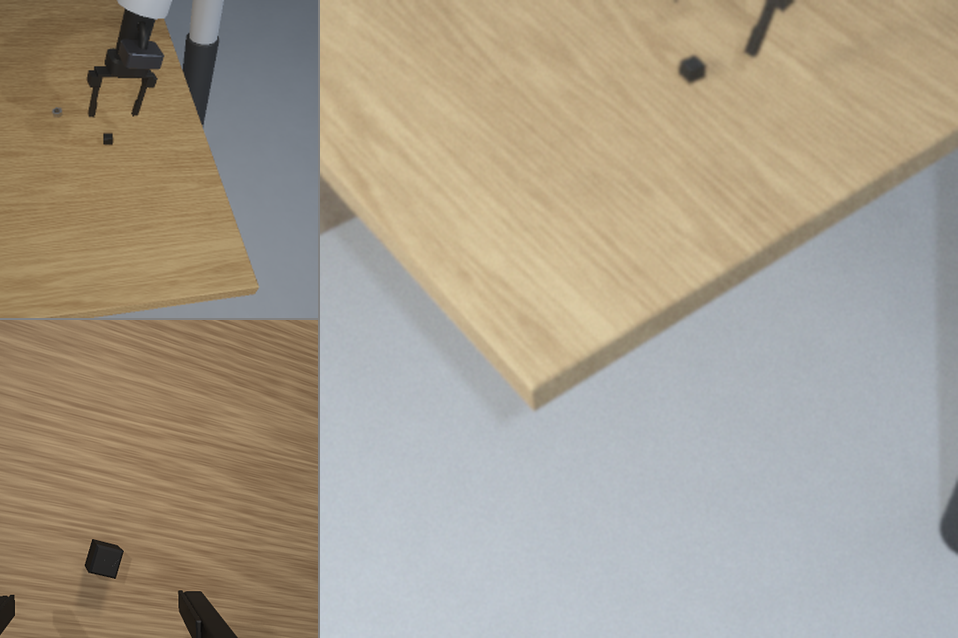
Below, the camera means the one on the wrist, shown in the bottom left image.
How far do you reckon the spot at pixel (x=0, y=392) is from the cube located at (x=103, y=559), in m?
0.116 m.

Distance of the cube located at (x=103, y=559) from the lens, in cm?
18.7 cm.

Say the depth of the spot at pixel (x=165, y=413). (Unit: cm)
21.7 cm.

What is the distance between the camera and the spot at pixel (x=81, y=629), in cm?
20.1 cm.

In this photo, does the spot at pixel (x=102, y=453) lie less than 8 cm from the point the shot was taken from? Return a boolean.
False

